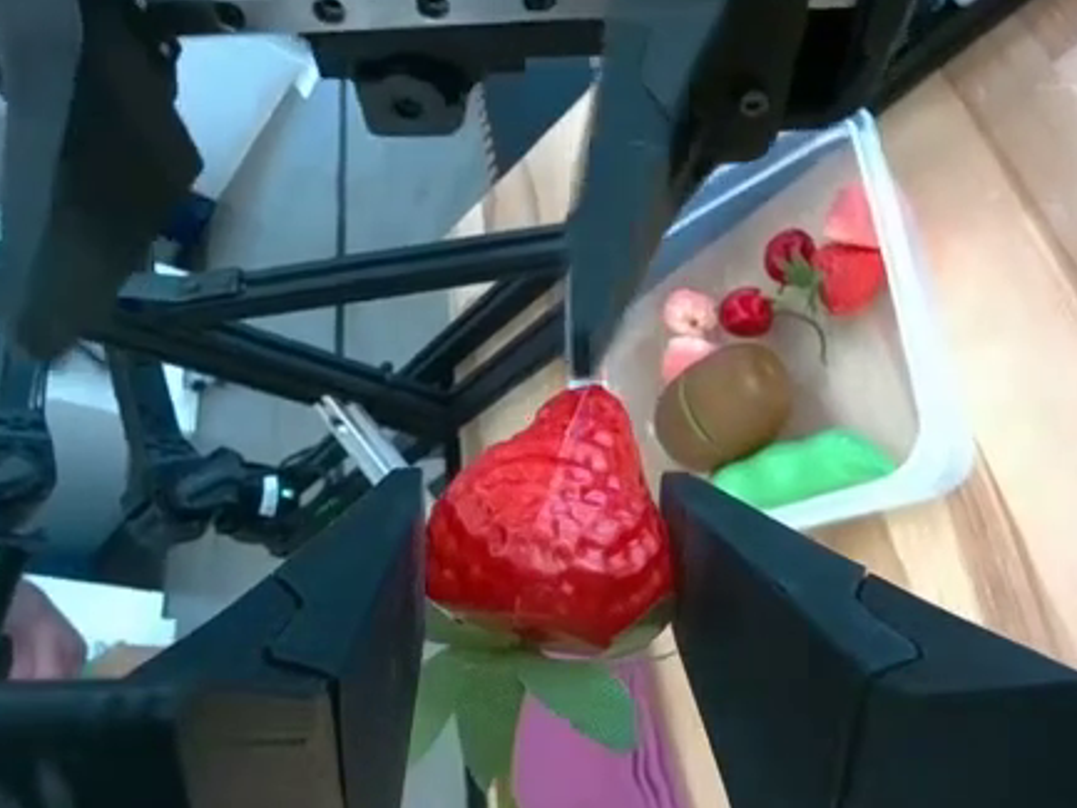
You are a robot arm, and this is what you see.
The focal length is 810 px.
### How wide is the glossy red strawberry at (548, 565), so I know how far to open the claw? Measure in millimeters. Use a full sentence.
Side to side, the width of the glossy red strawberry at (548, 565) is about 28 mm.

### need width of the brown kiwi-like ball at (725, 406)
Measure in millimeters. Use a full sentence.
For the brown kiwi-like ball at (725, 406), the width is 65 mm.

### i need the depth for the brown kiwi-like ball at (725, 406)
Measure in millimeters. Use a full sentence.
The camera is separated from the brown kiwi-like ball at (725, 406) by 355 mm.

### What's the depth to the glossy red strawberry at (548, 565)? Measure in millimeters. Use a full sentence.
From the lens, the glossy red strawberry at (548, 565) is about 90 mm away.

